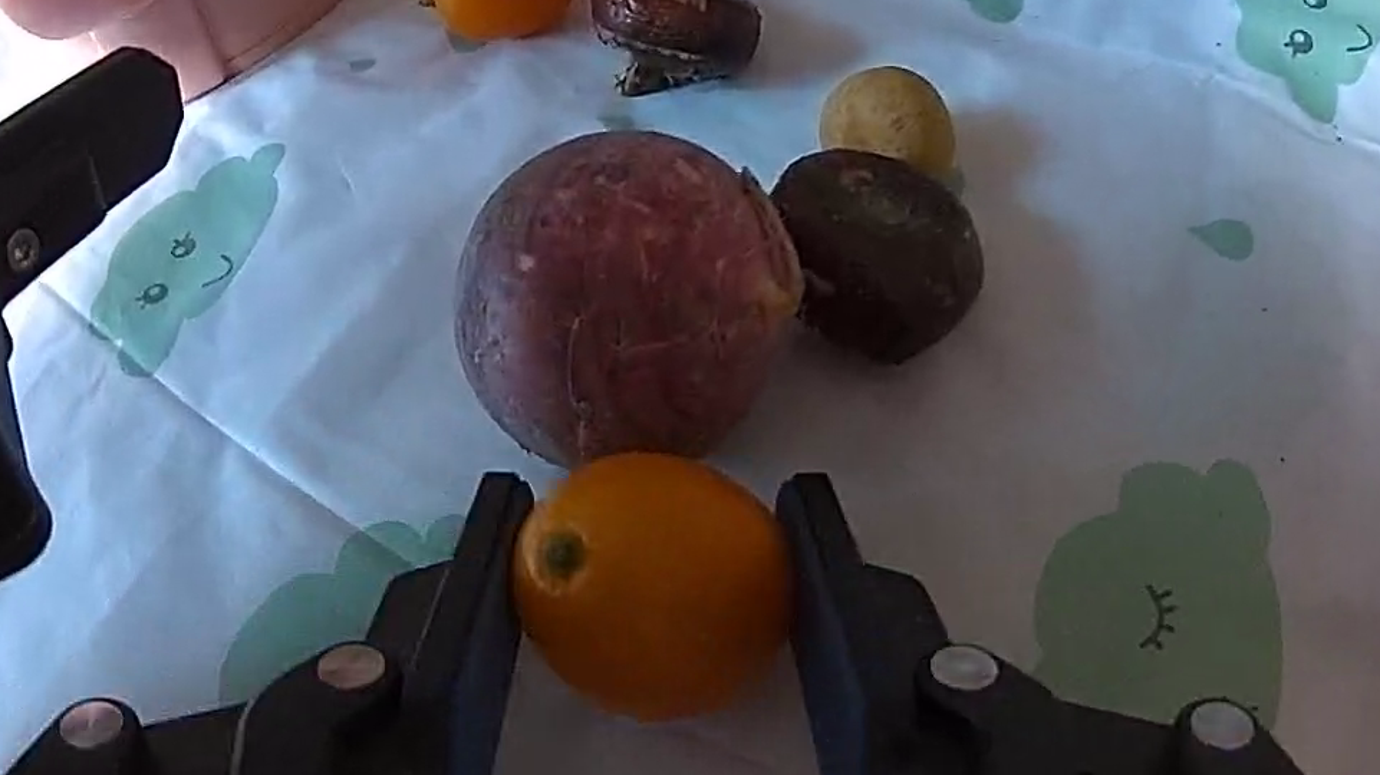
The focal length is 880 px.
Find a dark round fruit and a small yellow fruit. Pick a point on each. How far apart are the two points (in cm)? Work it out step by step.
Dark round fruit: pixel (878, 254), depth ≈ 13.5 cm
Small yellow fruit: pixel (886, 125), depth ≈ 15.8 cm
Difference in the image plane ≈ 2.6 cm
Depth difference = 15.8 − 13.5 = 2.3 cm
Straight-line distance = √(difference in the image plane² + depth difference²) = √(2.6² + 2.3²) = 3.5 cm
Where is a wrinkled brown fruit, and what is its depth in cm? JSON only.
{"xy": [672, 23], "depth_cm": 18.5}
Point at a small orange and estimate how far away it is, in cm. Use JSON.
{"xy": [651, 583], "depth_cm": 9.3}
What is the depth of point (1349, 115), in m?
0.170
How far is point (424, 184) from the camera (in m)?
0.192
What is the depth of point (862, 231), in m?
0.137
